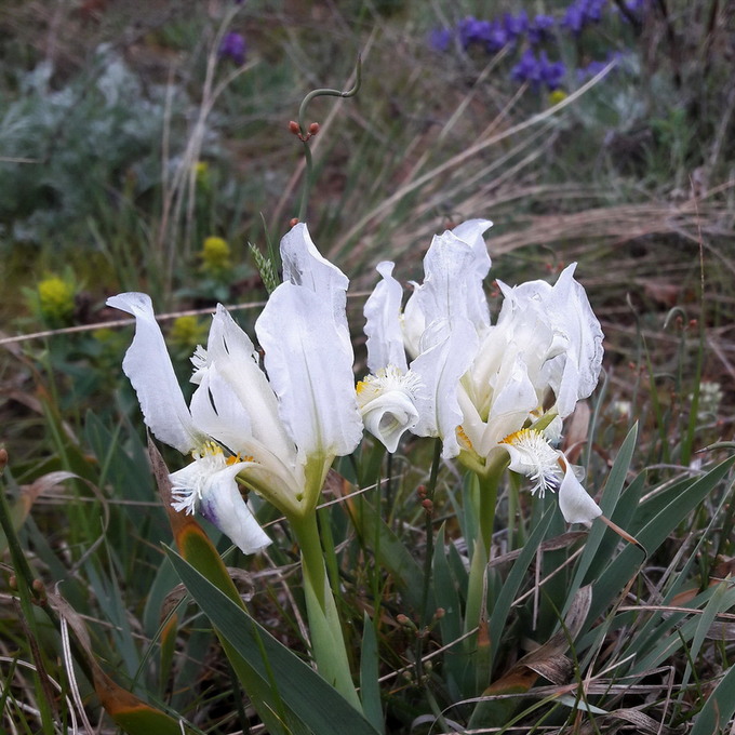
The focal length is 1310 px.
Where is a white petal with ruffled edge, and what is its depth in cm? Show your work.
Position in the image: (156, 377)
Opposite edges: (127, 292), (183, 452)
Apparent size = sqrt((183 - 127)**2 + (452 - 292)**2) = 170 px
True size ~ 4.7 cm
Distance = focal length * true size / apparent size = 1310 * 4.7 / 170 = 36.2 cm
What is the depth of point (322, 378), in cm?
36.1
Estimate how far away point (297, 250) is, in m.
0.373
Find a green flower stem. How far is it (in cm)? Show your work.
Position in the image: (321, 610)
Opposite edges: (302, 515), (358, 709)
Apparent size = sqrt((358 - 302)**2 + (709 - 515)**2) = 202 px
True size ~ 6.1 cm
Distance = focal length * true size / apparent size = 1310 * 6.1 / 202 = 39.6 cm
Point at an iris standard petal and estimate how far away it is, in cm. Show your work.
Position in the image: (309, 371)
Opposite edges: (285, 282), (333, 455)
Apparent size = sqrt((333 - 285)**2 + (455 - 282)**2) = 180 px
True size ~ 4.9 cm
Distance = focal length * true size / apparent size = 1310 * 4.9 / 180 = 35.7 cm
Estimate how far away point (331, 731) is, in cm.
38.0
